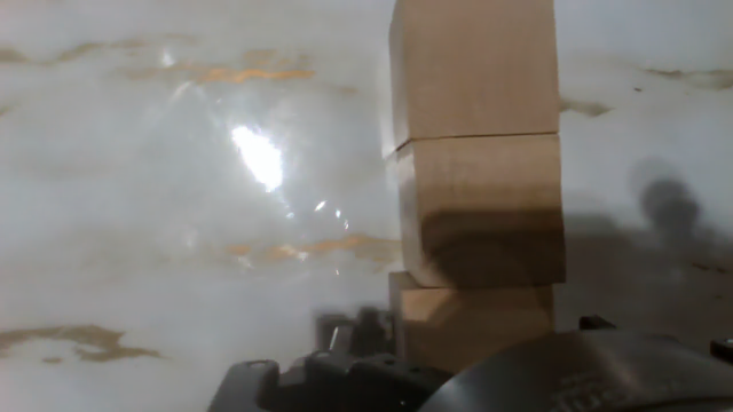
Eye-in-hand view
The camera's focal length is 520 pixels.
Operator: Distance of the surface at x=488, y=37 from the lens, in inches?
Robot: around 7.8 inches
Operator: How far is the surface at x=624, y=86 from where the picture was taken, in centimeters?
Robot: around 26.6 centimeters
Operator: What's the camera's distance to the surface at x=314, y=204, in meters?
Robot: around 0.258 meters
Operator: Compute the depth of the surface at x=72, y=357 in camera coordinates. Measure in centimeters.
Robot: around 25.3 centimeters
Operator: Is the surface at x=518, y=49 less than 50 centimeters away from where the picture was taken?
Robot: yes
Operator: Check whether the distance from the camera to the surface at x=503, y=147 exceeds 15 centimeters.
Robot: yes
